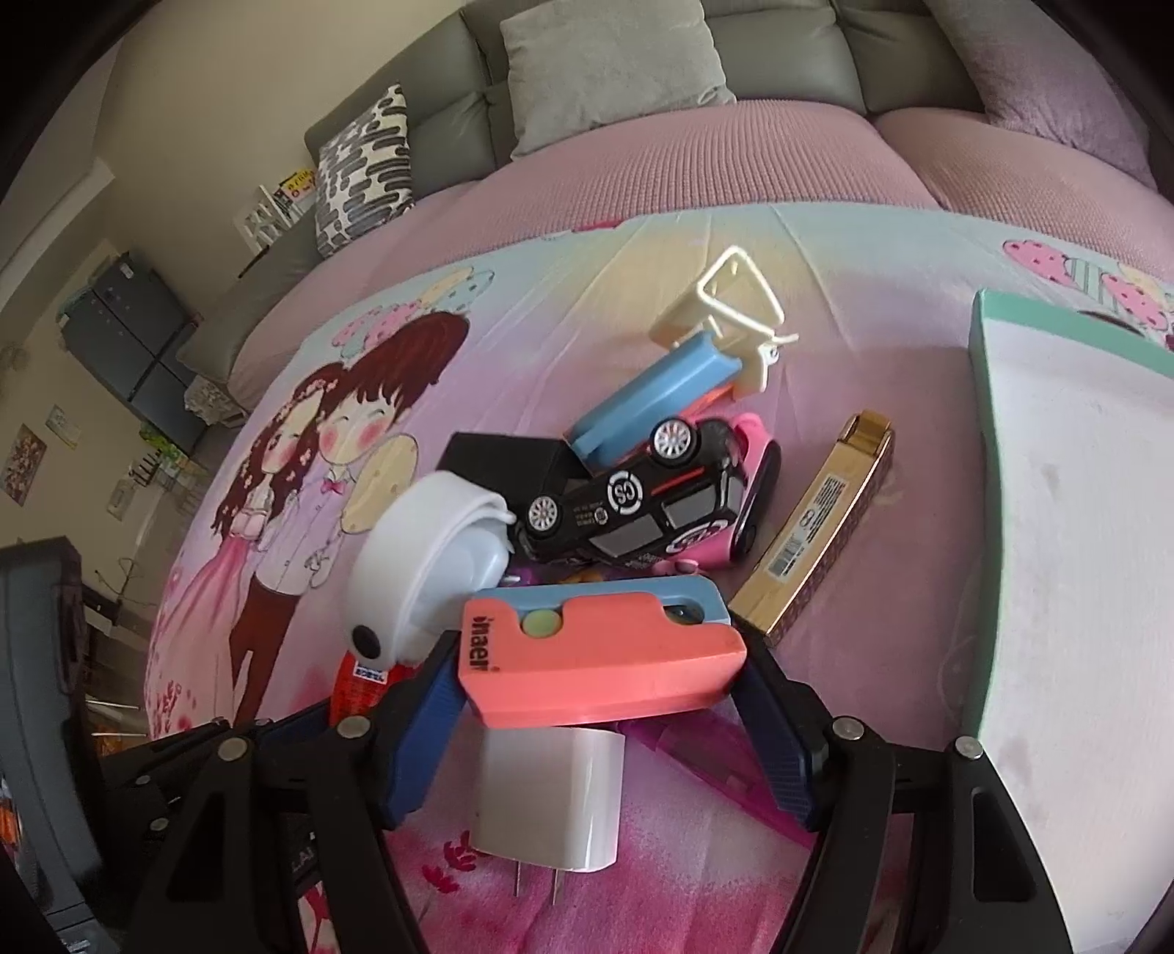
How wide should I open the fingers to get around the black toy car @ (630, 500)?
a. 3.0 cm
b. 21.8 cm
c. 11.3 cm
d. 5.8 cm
a
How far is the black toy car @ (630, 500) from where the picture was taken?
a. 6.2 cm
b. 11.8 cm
b
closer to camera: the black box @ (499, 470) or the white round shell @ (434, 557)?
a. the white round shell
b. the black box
a
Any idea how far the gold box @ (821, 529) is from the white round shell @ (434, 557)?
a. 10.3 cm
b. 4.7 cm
a
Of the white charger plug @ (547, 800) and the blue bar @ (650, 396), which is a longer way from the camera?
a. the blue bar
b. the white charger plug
a
